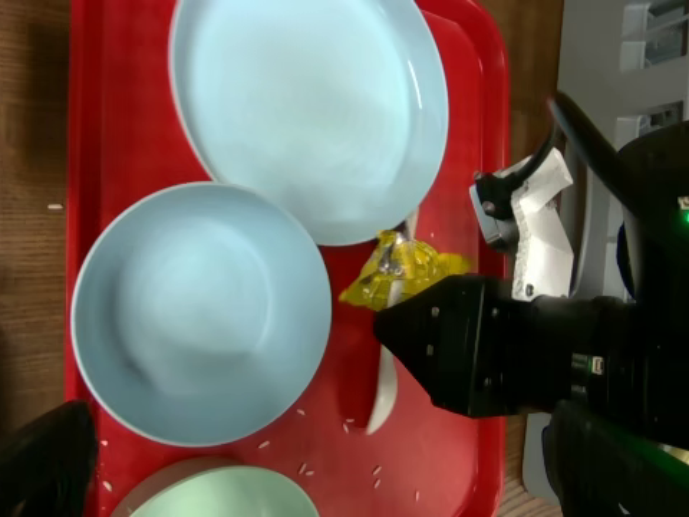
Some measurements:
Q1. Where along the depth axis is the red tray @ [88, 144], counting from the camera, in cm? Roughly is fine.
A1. roughly 22 cm

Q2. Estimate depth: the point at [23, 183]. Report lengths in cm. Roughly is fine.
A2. roughly 21 cm

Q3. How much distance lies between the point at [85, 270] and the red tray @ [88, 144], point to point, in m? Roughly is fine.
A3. roughly 0.07 m

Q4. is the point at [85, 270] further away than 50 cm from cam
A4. no

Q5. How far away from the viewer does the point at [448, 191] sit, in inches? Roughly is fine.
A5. roughly 14 in

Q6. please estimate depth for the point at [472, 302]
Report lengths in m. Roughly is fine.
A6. roughly 0.22 m

